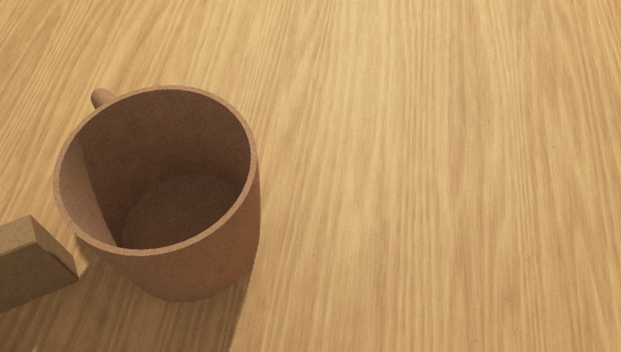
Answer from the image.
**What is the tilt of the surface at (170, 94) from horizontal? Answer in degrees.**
Approx. 89°.

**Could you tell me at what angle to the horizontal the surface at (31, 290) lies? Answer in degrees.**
Approx. 90°.

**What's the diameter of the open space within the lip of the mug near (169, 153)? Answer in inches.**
Approx. 3.1 in.

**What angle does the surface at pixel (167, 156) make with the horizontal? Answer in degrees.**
Approx. 85°.

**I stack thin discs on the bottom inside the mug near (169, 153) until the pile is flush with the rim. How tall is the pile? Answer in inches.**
Approx. 2.7 in.

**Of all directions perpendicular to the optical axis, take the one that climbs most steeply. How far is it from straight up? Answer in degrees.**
Approx. 59°.

